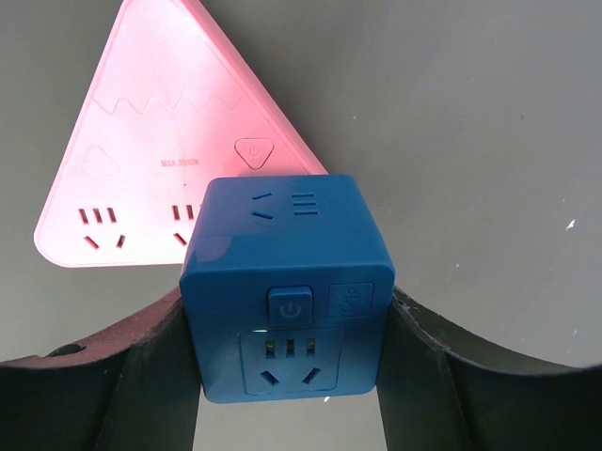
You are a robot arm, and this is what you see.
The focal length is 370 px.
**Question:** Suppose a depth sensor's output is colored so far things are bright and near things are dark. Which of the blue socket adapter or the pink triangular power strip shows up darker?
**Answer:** The blue socket adapter.

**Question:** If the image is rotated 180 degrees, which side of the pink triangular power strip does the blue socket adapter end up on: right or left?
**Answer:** Left.

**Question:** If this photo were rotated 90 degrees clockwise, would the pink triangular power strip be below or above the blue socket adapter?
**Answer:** Above.

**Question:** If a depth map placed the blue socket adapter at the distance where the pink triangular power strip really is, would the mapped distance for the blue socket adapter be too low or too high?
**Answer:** Too high.

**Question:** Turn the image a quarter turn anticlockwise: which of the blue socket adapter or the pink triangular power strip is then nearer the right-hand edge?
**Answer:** The blue socket adapter.

